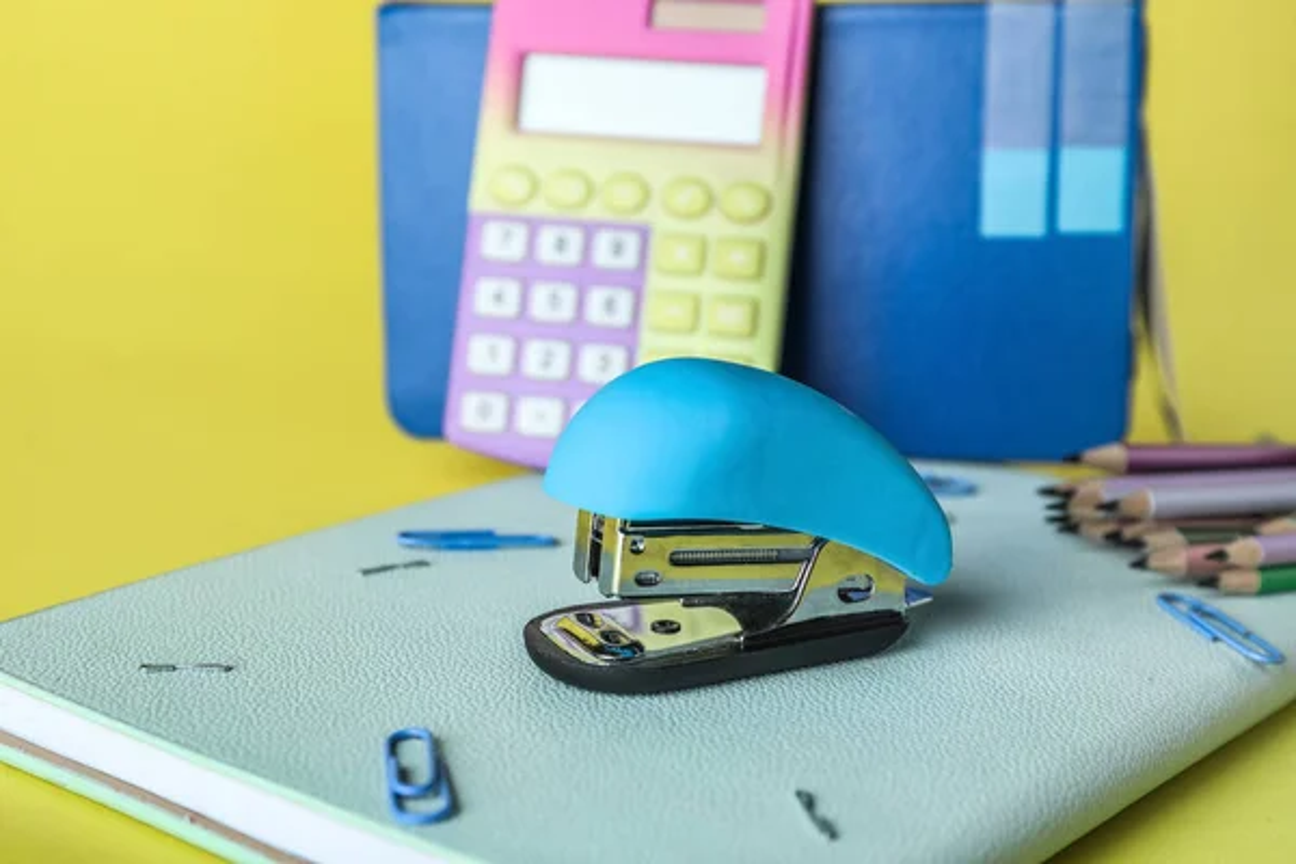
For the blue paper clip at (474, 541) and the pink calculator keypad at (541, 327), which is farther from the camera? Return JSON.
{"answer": "pink calculator keypad"}
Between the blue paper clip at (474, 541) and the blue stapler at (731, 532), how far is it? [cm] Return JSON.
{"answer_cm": 7.0}
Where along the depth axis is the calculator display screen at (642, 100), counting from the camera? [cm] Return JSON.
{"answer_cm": 51.8}
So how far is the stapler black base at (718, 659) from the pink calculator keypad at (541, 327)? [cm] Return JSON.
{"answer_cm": 15.8}
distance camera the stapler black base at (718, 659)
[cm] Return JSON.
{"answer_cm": 36.9}
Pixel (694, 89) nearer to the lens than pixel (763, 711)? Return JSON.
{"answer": false}
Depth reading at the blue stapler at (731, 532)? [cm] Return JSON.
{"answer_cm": 37.8}
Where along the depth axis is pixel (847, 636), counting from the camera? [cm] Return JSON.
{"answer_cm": 38.0}
